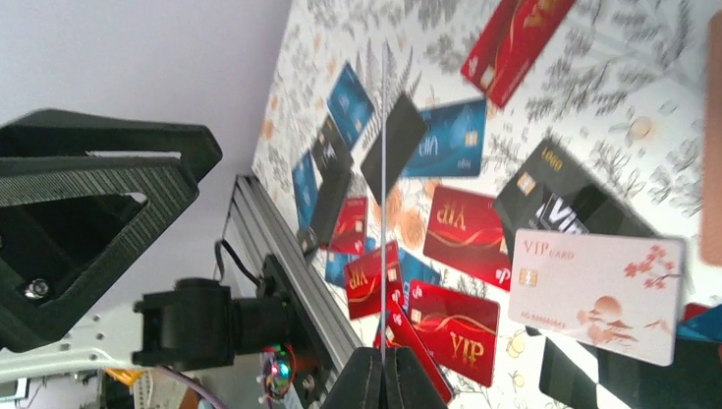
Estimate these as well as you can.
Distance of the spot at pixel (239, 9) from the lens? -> 59.3 cm
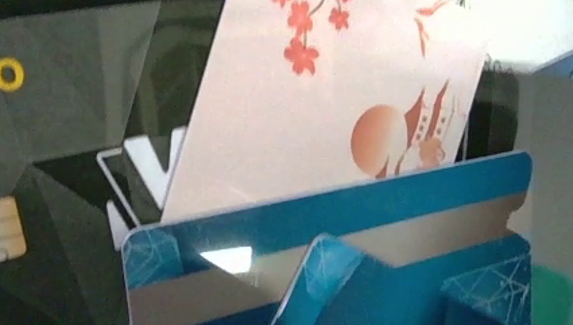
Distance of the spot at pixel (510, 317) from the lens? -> 12.7 cm
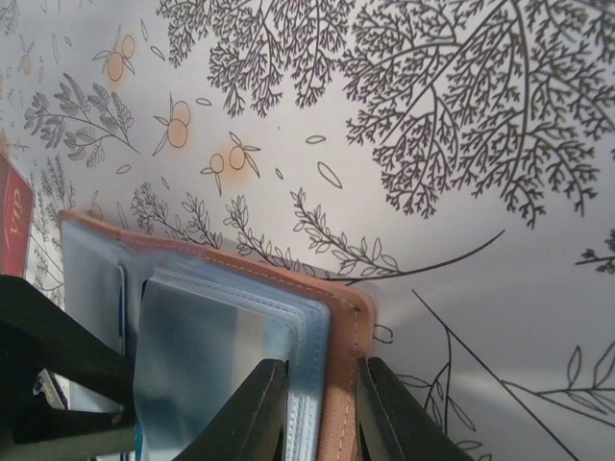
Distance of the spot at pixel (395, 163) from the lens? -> 8.9 cm
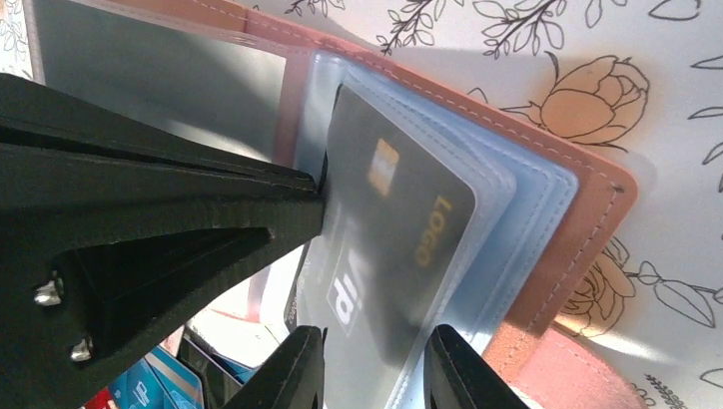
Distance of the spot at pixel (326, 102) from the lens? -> 11.2 cm
